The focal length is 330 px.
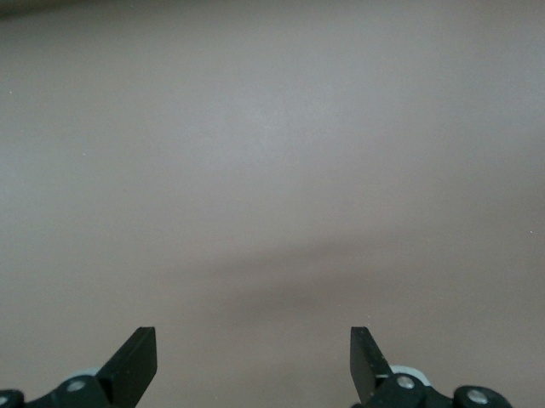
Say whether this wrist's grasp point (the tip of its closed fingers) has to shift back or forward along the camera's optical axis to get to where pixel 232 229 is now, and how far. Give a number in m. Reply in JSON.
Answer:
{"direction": "forward", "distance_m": 0.451}

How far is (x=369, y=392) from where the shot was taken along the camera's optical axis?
0.414ft

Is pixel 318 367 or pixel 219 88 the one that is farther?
pixel 318 367

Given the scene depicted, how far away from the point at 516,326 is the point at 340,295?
0.339 meters

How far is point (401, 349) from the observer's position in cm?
63.1

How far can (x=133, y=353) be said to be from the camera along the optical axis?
0.127 metres

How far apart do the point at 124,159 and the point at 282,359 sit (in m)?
0.485

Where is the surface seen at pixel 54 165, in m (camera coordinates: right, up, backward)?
(-0.411, 0.079, -0.608)

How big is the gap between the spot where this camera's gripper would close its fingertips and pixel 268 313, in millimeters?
487

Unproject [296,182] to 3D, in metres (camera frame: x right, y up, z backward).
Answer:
(0.039, 0.046, -0.603)

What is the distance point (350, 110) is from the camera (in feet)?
1.928

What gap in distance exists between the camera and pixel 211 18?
22.67 inches

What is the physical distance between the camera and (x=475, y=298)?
618 millimetres

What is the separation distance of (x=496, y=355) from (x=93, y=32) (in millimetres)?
957

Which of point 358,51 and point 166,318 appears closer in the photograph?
point 358,51

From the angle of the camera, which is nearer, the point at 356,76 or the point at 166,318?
the point at 356,76

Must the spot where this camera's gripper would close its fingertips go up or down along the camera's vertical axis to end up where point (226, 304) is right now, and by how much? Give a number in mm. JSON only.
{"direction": "down", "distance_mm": 124}

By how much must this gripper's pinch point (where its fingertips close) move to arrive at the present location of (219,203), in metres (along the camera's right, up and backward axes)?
(-0.093, 0.070, -0.446)

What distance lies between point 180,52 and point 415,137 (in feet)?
1.460

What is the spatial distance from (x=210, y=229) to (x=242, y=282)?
118mm

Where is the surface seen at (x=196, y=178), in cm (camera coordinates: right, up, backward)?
(-14.5, 5.5, -60.7)

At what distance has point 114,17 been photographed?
579mm

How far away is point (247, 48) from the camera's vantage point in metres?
0.580

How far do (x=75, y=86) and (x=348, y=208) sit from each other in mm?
545

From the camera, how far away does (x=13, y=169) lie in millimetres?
610
